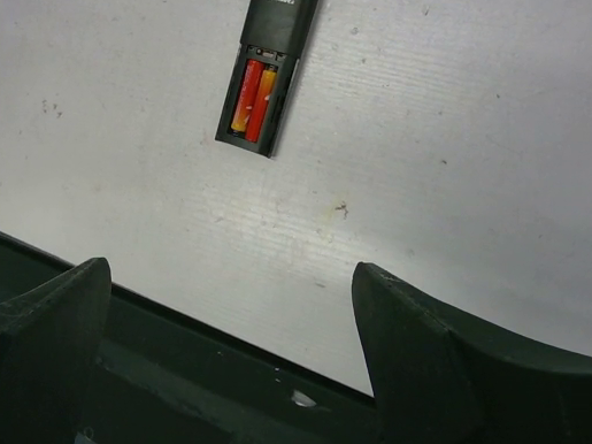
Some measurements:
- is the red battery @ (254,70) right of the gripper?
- Yep.
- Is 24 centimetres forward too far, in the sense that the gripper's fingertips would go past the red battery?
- Yep.
